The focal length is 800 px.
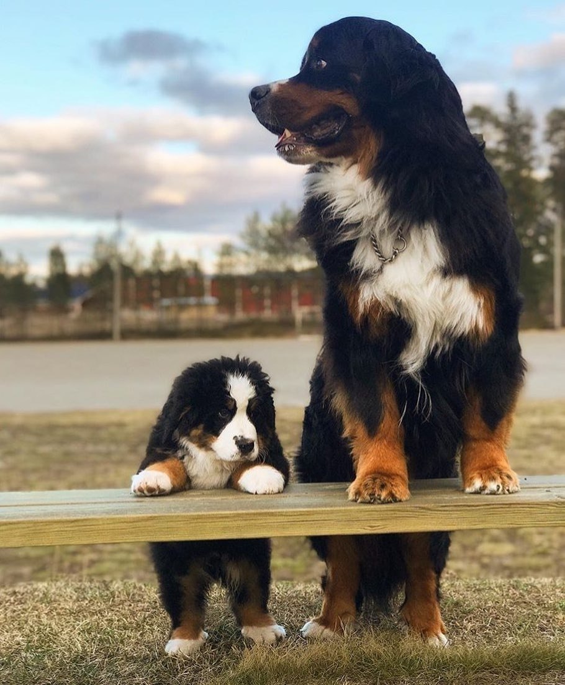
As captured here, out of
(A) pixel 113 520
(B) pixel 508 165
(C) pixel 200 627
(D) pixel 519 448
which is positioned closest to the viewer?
(A) pixel 113 520

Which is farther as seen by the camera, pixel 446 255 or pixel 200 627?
pixel 200 627

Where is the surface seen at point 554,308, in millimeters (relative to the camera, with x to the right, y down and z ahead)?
(15818, -2007, 46688)

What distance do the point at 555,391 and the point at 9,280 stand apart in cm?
3931

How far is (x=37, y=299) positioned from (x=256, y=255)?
13.1 m

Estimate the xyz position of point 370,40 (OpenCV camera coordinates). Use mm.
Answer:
(337, -1161, 3074)

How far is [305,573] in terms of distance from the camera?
5.64m

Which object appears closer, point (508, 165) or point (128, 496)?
point (128, 496)

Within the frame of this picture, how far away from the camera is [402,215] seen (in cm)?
304

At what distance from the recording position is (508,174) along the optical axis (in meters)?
42.6

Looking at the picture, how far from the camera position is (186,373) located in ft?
10.7

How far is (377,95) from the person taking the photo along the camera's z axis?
3.02 meters

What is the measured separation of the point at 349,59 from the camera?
3.07 meters

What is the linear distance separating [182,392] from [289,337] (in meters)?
36.2

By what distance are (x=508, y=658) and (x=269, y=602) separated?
139cm

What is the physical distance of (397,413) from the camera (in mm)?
3182

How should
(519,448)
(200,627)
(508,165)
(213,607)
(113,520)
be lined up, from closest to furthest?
(113,520) < (200,627) < (213,607) < (519,448) < (508,165)

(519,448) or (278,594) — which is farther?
(519,448)

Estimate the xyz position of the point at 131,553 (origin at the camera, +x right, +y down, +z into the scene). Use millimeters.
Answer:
(-1183, 1656, 6297)

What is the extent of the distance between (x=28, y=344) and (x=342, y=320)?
131 feet

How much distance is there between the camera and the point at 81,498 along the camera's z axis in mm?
3160

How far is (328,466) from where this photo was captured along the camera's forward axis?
3.64m

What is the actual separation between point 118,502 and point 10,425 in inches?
355
